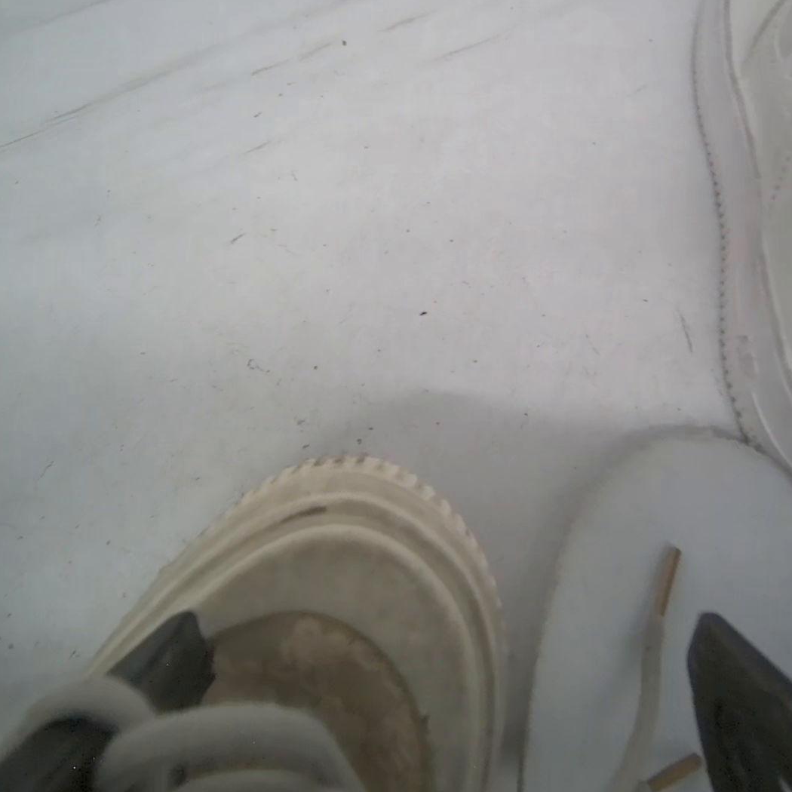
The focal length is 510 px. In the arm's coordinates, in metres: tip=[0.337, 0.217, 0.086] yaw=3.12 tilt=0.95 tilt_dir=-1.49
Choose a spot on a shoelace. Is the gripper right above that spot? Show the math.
Shoelace: at (198, 743)
Where the gripper would land: (483, 639)
Offset right in the image ~ -0.040 m
Offset up in the image ~ -0.014 m
Image right, in the arm's axes = (cos(yaw), sin(yaw)) = (cos(3.12), sin(3.12)) = (-1.000, 0.022)
Image up, in the arm's axes = (-sin(yaw), cos(yaw)) = (-0.022, -1.000)
Move = offset right * image right + offset up * image up = -0.040 * (-1.000, 0.022) + (-0.014) * (-0.022, -1.000) = (0.040, 0.013) m
Goal = tip + move = (0.337, 0.217) + (0.040, 0.013) = (0.377, 0.230) m
Length of the move = sqrt(0.040**2 + 0.013**2) = 0.042 m
Lined up (within 0.02 m)? 0.042 >= 0.02, so no
